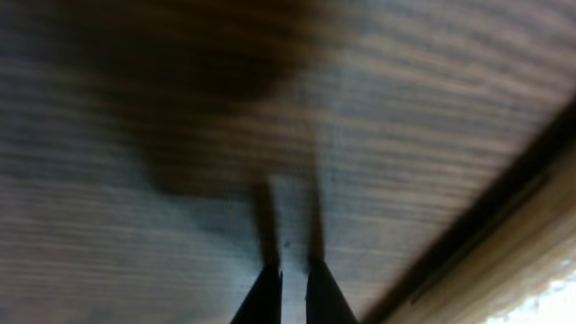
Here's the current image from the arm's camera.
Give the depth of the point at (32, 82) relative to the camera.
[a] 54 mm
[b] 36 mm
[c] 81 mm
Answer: [a]
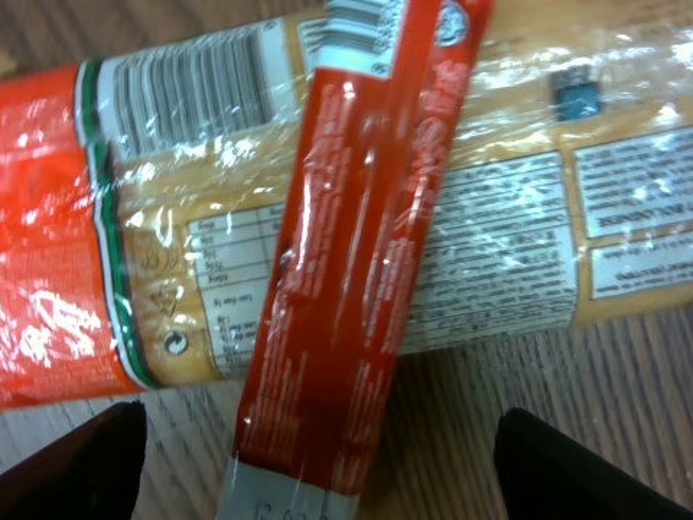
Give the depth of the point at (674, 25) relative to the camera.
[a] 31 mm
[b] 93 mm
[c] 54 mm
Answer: [b]
